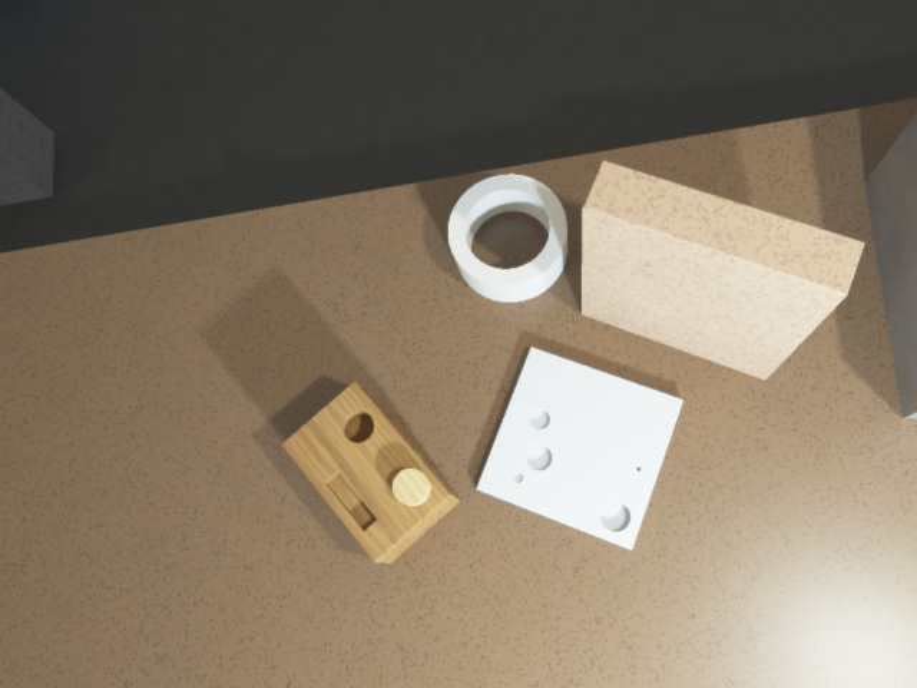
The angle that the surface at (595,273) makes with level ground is 90°.
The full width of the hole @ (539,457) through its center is 23mm.
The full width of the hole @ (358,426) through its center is 27mm.
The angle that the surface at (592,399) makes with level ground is 0°.
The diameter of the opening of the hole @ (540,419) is 18mm.
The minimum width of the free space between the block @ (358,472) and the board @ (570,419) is 18mm.
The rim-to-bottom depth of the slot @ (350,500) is 10mm.
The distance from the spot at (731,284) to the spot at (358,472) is 330mm.
